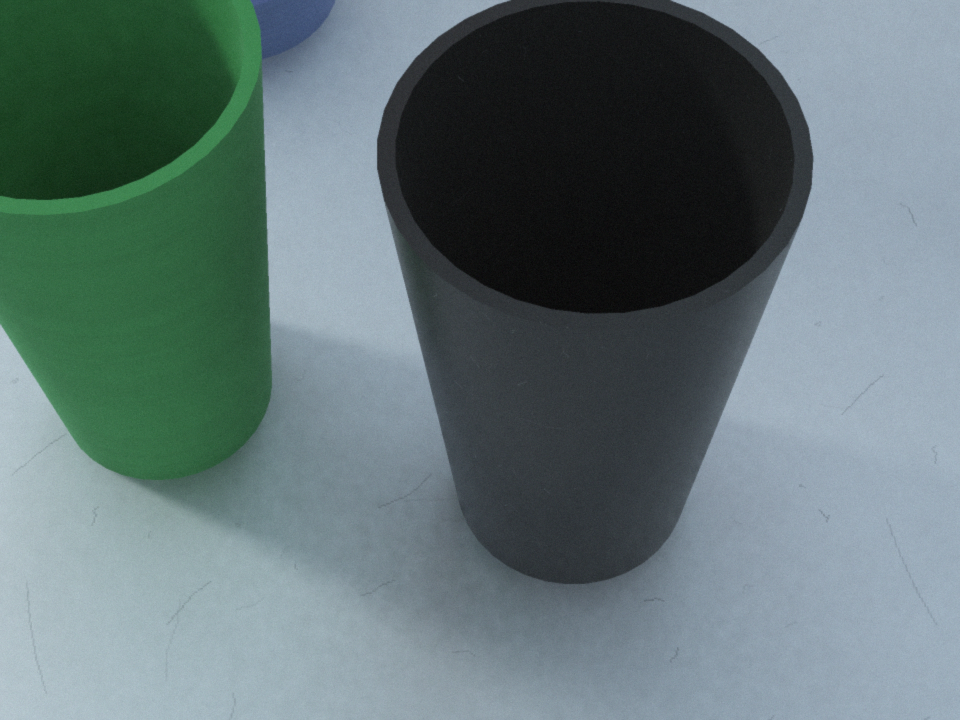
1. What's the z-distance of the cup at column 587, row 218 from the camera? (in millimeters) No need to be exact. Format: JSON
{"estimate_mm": 344}
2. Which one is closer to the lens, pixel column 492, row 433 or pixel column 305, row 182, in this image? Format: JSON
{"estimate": "pixel column 492, row 433"}
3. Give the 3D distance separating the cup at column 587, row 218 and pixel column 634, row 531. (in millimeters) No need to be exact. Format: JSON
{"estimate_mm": 62}
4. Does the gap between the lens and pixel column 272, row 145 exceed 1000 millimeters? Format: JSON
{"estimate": false}
